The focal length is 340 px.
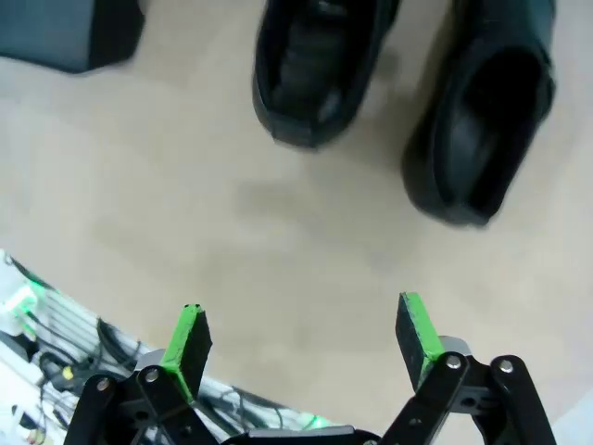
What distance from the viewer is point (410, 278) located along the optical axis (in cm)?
29.7

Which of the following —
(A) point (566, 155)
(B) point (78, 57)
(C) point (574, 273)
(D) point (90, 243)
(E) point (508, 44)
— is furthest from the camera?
(D) point (90, 243)

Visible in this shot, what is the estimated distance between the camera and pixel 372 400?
14.21 inches

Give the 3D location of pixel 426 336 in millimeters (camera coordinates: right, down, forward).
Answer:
(43, 35, 103)

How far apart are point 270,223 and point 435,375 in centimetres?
22.5

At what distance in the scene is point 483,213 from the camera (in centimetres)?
16.8

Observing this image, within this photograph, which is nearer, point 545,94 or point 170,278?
point 545,94

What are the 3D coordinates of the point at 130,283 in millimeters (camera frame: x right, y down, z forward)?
(-189, 59, 346)

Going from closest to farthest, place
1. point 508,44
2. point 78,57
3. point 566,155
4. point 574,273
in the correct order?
1. point 508,44
2. point 78,57
3. point 566,155
4. point 574,273

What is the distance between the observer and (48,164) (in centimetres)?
30.6

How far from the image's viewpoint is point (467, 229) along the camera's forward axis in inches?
10.78

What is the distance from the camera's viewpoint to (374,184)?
10.67 inches

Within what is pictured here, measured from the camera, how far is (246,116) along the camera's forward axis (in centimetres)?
26.4

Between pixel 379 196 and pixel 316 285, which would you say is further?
pixel 316 285

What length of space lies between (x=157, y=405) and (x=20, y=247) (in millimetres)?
451

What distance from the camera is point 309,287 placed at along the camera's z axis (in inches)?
12.37

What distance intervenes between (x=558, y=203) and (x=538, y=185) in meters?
0.032

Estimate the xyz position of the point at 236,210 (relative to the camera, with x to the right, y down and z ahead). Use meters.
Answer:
(-0.054, -0.018, 0.296)

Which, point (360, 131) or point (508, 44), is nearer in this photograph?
point (508, 44)

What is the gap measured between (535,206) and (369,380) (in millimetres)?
254

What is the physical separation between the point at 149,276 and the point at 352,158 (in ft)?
0.793

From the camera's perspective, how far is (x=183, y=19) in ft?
0.780

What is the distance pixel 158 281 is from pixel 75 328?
45.3 cm
